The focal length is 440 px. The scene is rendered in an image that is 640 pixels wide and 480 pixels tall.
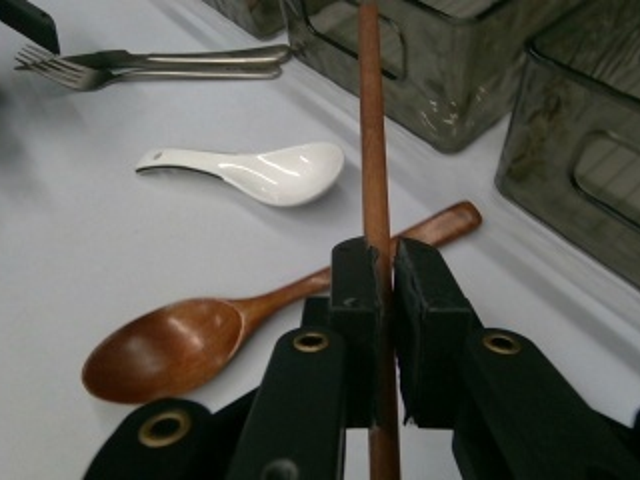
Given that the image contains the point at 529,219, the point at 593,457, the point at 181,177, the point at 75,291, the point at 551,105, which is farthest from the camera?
the point at 181,177

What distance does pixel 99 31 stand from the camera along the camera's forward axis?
37.4 centimetres

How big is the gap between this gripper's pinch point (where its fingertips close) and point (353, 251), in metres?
0.021

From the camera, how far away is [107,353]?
0.605ft

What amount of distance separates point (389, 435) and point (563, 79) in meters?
0.129

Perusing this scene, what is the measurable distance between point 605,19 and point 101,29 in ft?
1.236

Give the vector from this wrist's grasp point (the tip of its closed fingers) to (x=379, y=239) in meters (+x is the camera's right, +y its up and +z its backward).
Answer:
(0.000, 0.007, 0.016)

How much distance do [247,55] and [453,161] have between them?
0.169m

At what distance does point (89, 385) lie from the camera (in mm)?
176

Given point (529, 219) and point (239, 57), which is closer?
point (529, 219)

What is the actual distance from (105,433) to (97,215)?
12.4 cm

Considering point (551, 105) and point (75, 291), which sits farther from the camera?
point (75, 291)

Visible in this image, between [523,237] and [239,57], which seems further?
[239,57]

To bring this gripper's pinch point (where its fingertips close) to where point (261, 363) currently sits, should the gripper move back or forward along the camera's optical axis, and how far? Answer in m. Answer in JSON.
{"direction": "forward", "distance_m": 0.074}

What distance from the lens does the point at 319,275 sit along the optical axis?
19.5cm

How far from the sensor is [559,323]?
172 mm

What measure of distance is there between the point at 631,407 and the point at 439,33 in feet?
0.533

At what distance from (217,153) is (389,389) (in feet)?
0.629

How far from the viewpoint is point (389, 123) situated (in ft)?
0.824

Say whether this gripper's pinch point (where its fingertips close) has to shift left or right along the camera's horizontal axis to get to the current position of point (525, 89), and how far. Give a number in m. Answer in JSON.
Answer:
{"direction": "right", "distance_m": 0.063}

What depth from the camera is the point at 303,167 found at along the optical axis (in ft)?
0.733

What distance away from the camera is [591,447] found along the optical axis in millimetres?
47

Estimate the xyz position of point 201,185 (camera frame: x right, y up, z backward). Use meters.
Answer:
(-0.068, 0.031, -0.251)

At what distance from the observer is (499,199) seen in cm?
21.0

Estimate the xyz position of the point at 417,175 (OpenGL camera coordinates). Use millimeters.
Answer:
(51, 34, -226)

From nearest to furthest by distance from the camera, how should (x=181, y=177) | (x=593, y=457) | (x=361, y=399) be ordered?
(x=593, y=457)
(x=361, y=399)
(x=181, y=177)

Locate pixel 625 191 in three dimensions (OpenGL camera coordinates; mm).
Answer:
(142, 23, -195)
